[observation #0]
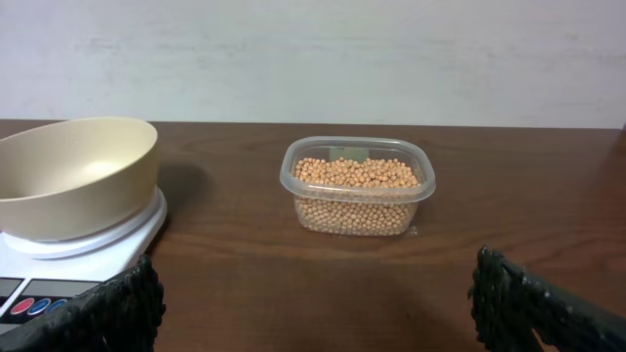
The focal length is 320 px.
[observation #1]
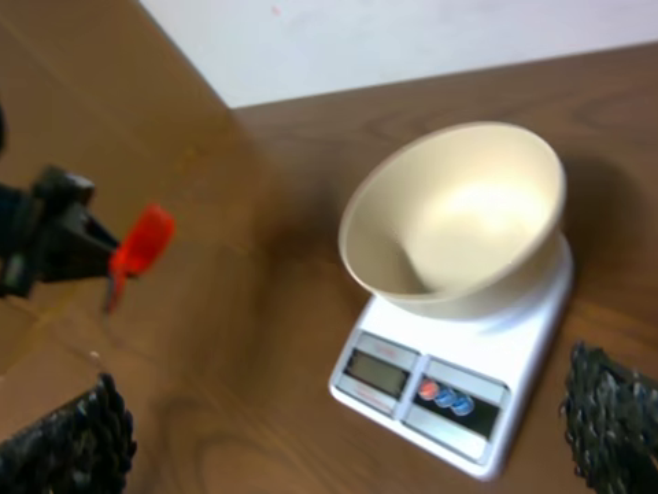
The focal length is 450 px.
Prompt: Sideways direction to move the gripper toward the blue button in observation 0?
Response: Left.

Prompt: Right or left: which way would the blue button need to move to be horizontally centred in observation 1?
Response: Left.

